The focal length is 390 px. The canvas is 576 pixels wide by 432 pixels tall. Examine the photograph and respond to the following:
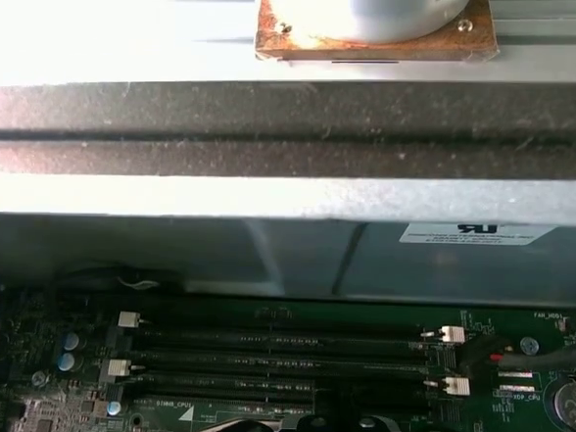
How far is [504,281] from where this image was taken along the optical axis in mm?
138

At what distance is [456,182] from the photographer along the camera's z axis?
1.81 inches

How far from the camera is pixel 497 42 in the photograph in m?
0.245

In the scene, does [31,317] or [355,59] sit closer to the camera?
[31,317]

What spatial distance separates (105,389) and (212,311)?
60 mm

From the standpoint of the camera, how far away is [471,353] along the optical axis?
0.161 metres

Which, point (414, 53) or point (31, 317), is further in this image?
point (414, 53)

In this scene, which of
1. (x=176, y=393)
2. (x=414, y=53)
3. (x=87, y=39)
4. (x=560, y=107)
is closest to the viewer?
(x=560, y=107)

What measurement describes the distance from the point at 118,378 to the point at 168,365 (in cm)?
2.2

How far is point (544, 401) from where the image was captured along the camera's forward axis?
16.9cm

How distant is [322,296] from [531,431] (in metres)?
0.106

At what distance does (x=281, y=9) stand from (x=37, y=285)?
22.5cm

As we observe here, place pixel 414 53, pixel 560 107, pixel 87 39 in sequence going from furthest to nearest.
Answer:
pixel 87 39 > pixel 414 53 > pixel 560 107

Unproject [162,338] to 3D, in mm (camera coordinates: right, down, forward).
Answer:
(-60, 58, 182)

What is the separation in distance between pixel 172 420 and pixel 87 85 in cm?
16.6

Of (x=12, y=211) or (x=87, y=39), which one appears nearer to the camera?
(x=12, y=211)

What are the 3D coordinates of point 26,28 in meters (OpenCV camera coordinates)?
(-0.191, -0.137, 0.280)

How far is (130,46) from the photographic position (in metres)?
0.270

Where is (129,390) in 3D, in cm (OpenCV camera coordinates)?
(-7.1, 7.9, 17.3)

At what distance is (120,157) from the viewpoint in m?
0.049

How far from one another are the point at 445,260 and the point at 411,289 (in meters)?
0.051

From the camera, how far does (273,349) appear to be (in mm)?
181

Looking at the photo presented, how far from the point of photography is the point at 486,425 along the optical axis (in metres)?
0.167
